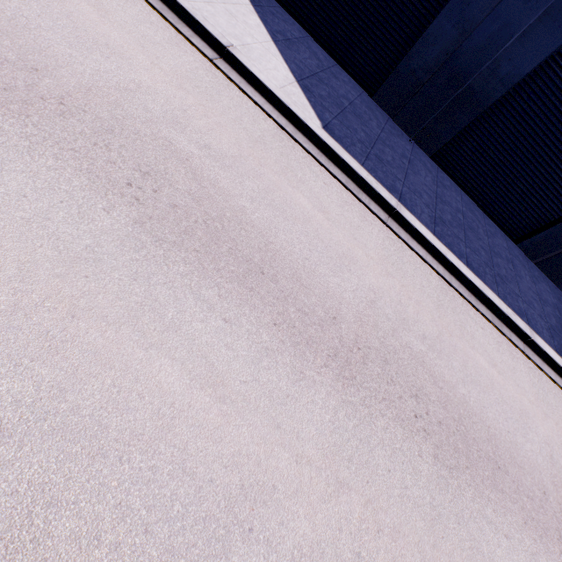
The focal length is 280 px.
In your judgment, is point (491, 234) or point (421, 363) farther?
point (491, 234)

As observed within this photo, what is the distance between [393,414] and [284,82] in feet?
23.3

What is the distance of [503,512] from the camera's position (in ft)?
13.7

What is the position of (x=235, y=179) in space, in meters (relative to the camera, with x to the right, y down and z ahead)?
(-0.72, -1.61, 4.46)

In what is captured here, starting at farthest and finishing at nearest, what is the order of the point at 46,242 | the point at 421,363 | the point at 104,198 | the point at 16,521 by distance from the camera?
the point at 421,363
the point at 104,198
the point at 46,242
the point at 16,521

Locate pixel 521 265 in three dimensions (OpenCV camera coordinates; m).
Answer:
(8.55, -0.55, 10.00)

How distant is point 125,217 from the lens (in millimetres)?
3170

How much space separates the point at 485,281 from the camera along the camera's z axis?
24.3 feet

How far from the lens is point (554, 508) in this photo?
487cm

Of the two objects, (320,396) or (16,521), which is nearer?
(16,521)

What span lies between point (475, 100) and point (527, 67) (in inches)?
51.1

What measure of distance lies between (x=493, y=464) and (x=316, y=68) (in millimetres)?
10195

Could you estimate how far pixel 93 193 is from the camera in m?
3.10

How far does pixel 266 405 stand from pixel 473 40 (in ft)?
36.3

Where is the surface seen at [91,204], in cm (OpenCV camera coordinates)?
(-205, -83, 304)

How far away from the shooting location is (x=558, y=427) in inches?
250

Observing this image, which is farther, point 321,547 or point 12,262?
point 321,547

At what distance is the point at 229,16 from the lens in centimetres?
664

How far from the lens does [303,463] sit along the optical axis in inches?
116

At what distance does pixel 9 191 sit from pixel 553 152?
13.7 meters

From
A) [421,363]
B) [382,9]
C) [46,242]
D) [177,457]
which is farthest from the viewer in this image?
[382,9]

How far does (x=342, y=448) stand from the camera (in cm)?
326

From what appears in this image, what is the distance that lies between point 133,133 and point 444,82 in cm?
964
